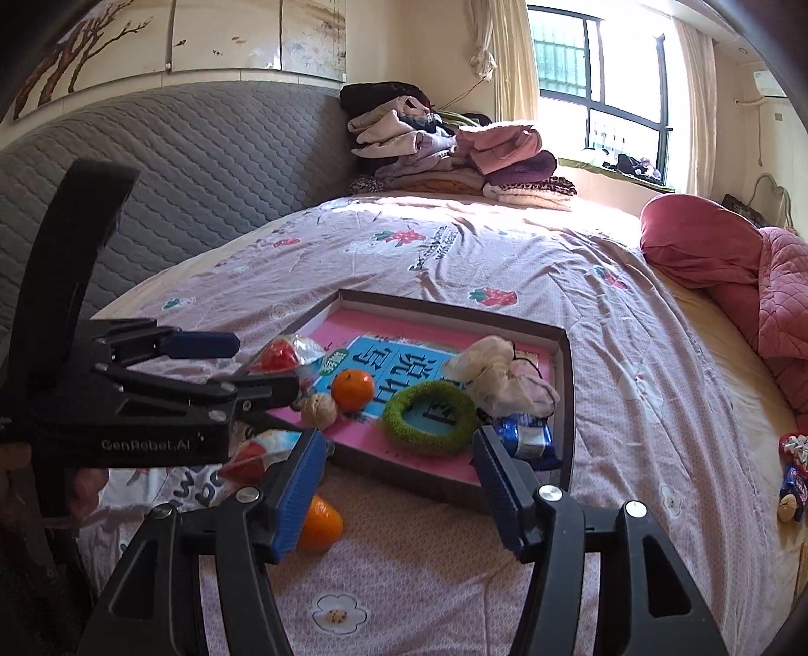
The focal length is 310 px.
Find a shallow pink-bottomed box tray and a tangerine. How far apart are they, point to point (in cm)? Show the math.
Shallow pink-bottomed box tray: pixel (565, 364), depth ≈ 29.2 cm
Tangerine: pixel (353, 390), depth ≈ 25.7 cm
Gap across the image ≈ 21.2 cm
Depth gap = 29.2 − 25.7 = 3.5 cm
Distance = √(gap across the image² + depth gap²) = √(21.2² + 3.5²) = 21.5 cm
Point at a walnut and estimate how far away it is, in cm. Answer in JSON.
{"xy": [319, 410], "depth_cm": 24.0}
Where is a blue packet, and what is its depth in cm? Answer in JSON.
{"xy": [525, 440], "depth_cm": 20.2}
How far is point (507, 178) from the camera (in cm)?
100.3
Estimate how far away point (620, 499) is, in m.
0.179
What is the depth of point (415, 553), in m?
0.170
